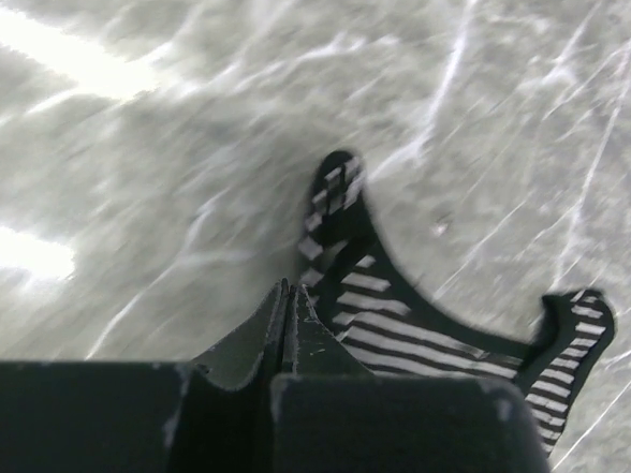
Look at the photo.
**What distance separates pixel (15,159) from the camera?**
About 13.9 centimeters from the camera.

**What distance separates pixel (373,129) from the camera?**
About 18.1 centimeters from the camera.

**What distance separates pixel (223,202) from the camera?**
About 16.7 centimeters from the camera.

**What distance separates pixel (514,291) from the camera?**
About 23.4 centimeters from the camera.

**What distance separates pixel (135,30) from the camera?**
About 14.3 centimeters from the camera.

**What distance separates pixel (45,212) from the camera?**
About 14.6 centimeters from the camera.

